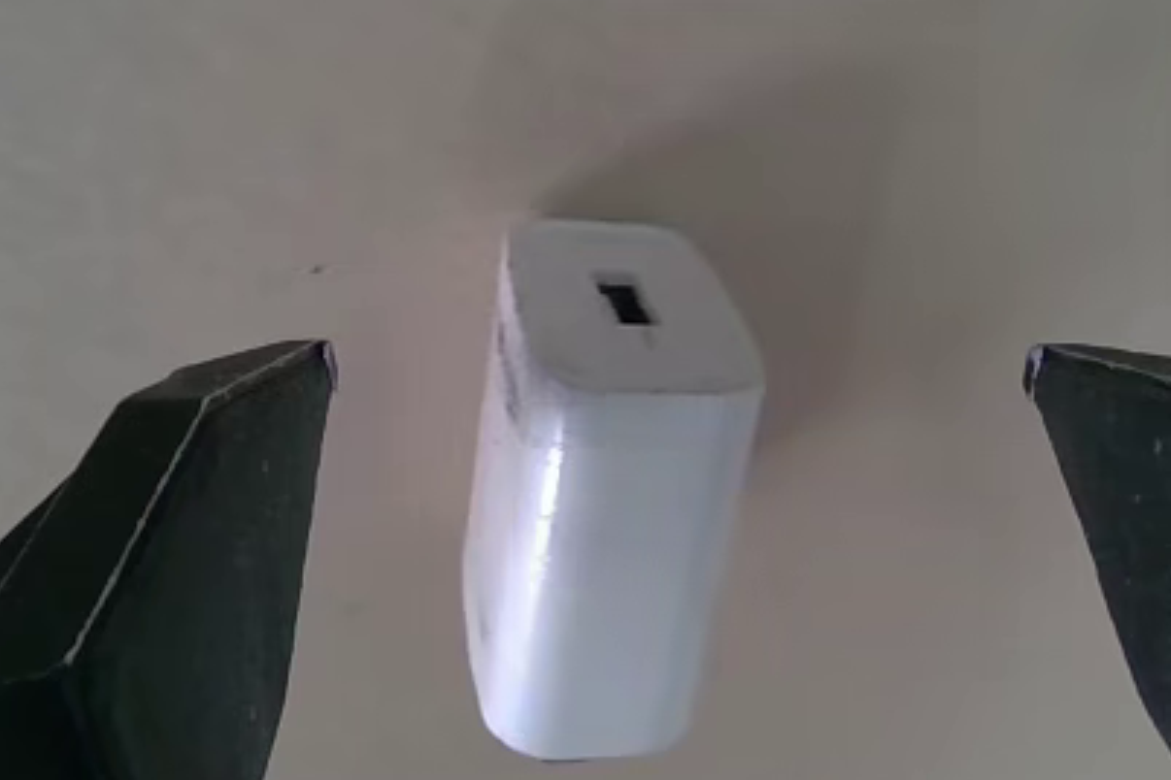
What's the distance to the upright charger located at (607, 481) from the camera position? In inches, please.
4.4 inches
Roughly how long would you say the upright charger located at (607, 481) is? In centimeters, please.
6.0 centimeters
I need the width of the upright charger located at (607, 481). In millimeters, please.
28 millimeters
